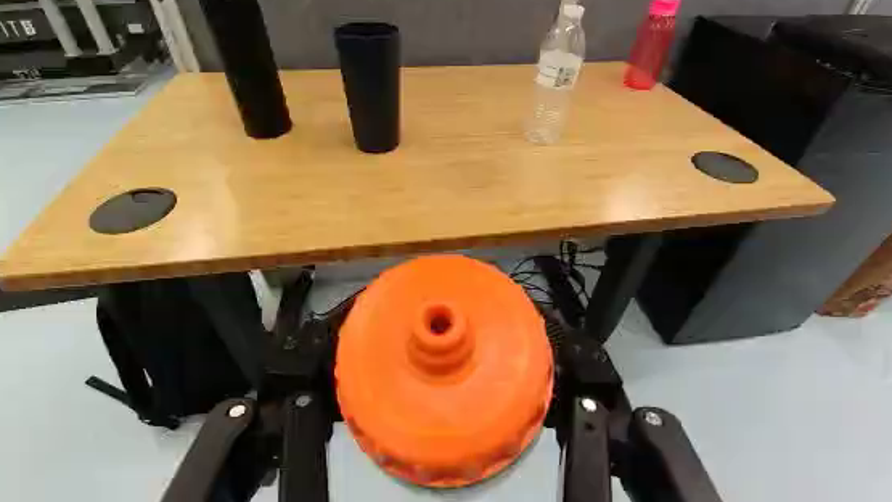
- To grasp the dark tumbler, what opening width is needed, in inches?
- approx. 3.0 in
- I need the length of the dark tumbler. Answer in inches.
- approx. 7.3 in
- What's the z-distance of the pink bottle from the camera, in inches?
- approx. 30.0 in
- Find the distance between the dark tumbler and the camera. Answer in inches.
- approx. 20.7 in
